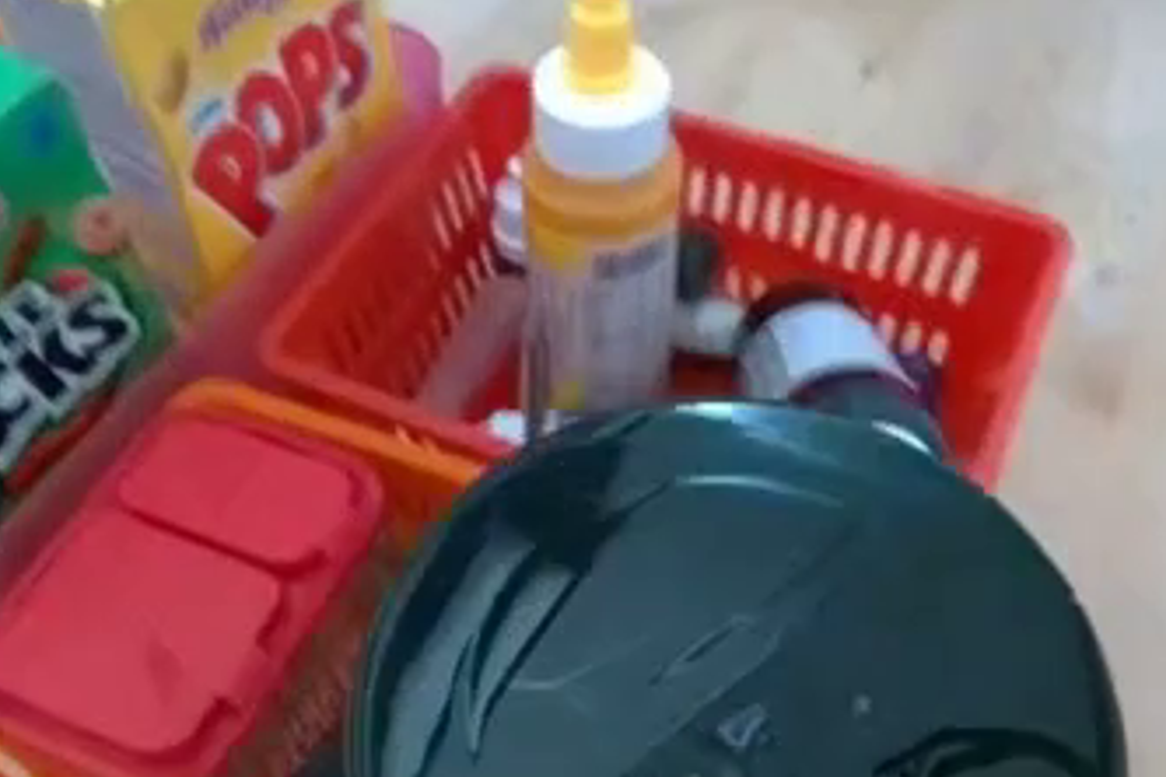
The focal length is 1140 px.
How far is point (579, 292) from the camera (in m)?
0.25
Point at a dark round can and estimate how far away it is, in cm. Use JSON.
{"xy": [740, 747], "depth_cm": 7.3}
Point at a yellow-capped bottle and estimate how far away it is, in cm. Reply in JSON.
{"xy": [593, 190], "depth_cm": 22.7}
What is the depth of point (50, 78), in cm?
18.8
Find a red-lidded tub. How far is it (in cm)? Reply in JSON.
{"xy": [183, 589], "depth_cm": 17.5}
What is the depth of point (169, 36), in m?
0.21
